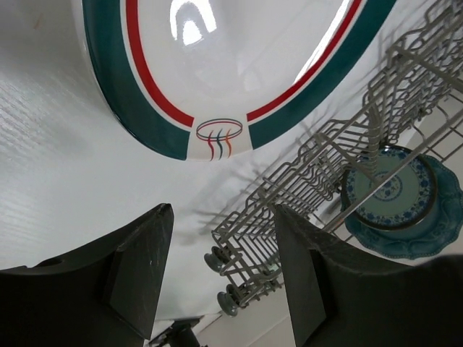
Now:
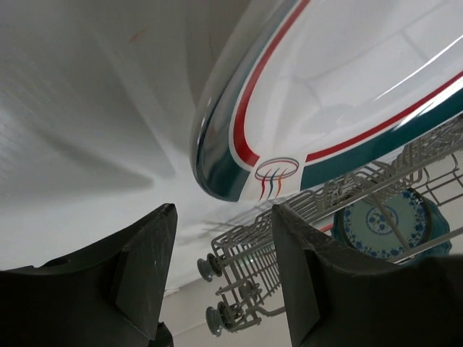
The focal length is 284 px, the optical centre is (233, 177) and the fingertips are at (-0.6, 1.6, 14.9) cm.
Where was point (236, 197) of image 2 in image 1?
[184, 155]
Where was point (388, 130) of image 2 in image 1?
[318, 74]
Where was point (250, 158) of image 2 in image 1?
[184, 119]
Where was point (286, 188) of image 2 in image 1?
[237, 147]
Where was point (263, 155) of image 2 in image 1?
[197, 116]
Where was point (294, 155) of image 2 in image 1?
[232, 115]
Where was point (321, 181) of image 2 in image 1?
[273, 137]
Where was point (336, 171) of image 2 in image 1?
[283, 125]
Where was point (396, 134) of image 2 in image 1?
[326, 76]
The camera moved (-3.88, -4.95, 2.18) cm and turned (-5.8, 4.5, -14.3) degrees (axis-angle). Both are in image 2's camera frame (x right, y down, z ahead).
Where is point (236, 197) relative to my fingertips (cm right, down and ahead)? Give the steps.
Same point in image 1: (184, 155)
Lens distortion: small
With the camera's turn undone = (184, 155) rotated by (5.8, -4.5, 14.3) degrees = (171, 111)
Parallax in y = 111 − 197 = -86 px
Pixels from centre = 111 − 177 = -66 px
Depth = (focal length × move down − pixels from centre × move ahead) ÷ parallax = (284 × (-4.95) − (-66) × 2.18) ÷ (-86) = (-1405.8 − (-143.88)) ÷ (-86) = -1261.92 ÷ (-86) = 14.7 cm
Right of the camera = (x − centre x) × depth ÷ focal length = (236 − 233) × 14.7 ÷ 284 = 0.2 cm
Down from the camera = (y − centre y) × depth ÷ focal length = (197 − 177) × 14.7 ÷ 284 = 1.0 cm
Offset = (right, down, depth) − fingertips = (0.2, 1.0, 14.7) − (-0.6, 1.6, 14.9) = (0.8, -0.6, -0.2) cm
Is that point where the fingertips would close? yes
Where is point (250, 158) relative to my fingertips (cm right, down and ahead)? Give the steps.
Same point in image 1: (184, 119)
Lens distortion: small
With the camera's turn undone = (184, 119) rotated by (5.8, -4.5, 14.3) degrees = (179, 74)
Parallax in y = 74 − 158 = -84 px
Pixels from centre = 74 − 177 = -103 px
Depth = (focal length × move down − pixels from centre × move ahead) ÷ parallax = (284 × (-4.95) − (-103) × 2.18) ÷ (-84) = (-1405.8 − (-224.54)) ÷ (-84) = -1181.26 ÷ (-84) = 14.1 cm
Right of the camera = (x − centre x) × depth ÷ focal length = (250 − 233) × 14.1 ÷ 284 = 0.8 cm
Down from the camera = (y − centre y) × depth ÷ focal length = (158 − 177) × 14.1 ÷ 284 = -0.9 cm
Offset = (right, down, depth) − fingertips = (0.8, -0.9, 14.1) − (-0.6, 1.6, 14.9) = (1.4, -2.5, -0.8) cm
Is that point where the fingertips would close? no
